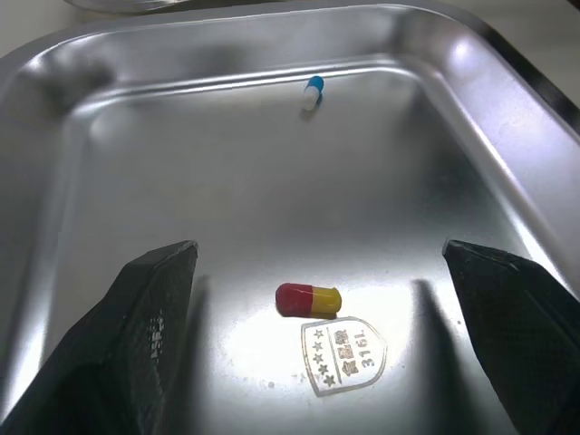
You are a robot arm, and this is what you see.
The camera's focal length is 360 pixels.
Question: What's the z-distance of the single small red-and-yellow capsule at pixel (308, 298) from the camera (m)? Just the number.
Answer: 0.104

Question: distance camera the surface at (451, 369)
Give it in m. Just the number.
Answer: 0.099

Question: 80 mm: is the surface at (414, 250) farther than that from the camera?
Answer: yep

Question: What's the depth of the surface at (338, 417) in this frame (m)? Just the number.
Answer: 0.092

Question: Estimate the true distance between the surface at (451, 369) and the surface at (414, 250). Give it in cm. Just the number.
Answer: 3.8

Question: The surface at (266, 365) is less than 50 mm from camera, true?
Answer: nope

